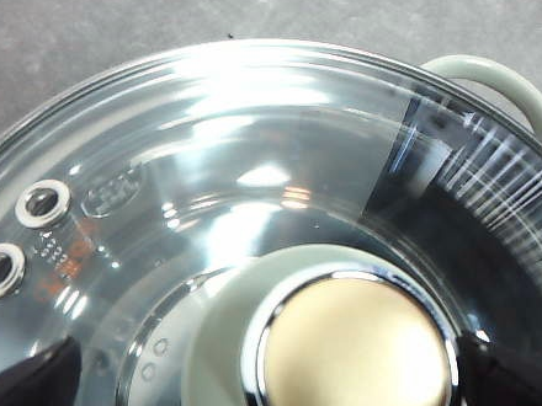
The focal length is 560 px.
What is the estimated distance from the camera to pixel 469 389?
0.123 m

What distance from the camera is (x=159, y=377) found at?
8.56 inches

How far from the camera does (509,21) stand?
40.2 centimetres

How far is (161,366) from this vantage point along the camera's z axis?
21.9 centimetres

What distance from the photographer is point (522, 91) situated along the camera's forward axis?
0.235 meters

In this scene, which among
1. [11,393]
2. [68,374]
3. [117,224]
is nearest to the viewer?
[11,393]

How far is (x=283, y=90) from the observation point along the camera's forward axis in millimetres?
210

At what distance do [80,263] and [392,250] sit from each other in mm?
131

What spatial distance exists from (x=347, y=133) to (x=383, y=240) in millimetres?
55

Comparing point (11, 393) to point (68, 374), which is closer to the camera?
point (11, 393)

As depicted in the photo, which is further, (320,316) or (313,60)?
(313,60)

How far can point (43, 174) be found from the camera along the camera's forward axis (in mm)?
187

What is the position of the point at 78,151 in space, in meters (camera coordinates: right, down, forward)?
(-0.065, -0.017, 0.191)

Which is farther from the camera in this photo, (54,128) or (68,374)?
(54,128)

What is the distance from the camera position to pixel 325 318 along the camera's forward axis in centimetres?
11.6

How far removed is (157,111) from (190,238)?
0.175ft

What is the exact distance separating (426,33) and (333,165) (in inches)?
8.19

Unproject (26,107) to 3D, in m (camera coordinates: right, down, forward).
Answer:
(-0.145, -0.056, 0.338)

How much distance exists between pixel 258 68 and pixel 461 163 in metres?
0.085

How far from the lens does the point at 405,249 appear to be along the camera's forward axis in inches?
9.67

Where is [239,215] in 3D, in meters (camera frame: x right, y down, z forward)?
(-0.013, 0.005, 0.230)

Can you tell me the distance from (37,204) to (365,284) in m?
0.119

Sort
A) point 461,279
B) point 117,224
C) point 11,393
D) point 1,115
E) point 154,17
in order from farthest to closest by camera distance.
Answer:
point 154,17, point 1,115, point 461,279, point 117,224, point 11,393
